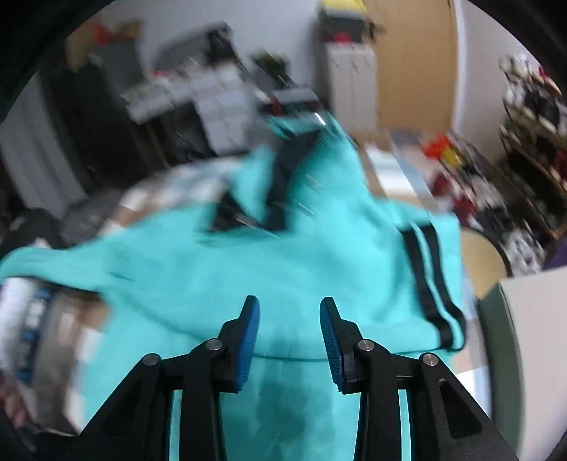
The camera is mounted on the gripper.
Query: Tell me how far into the scene point (138, 117) sits, measured from the camera.
1. 0.528 metres 2. 1.090 metres
Result: 2.
Query: How far back from the lens is point (124, 175)?
1. 1.474 metres 2. 0.315 metres 3. 0.527 metres 4. 0.881 metres
Result: 1.
Query: What's the depth of point (307, 316) in this frame?
1. 0.210 metres 2. 0.123 metres 3. 0.610 metres 4. 0.358 metres
Result: 1.
Query: In terms of depth, which comes first from the camera: point (387, 160) or point (161, 373)?
1. point (387, 160) 2. point (161, 373)
Result: 2.
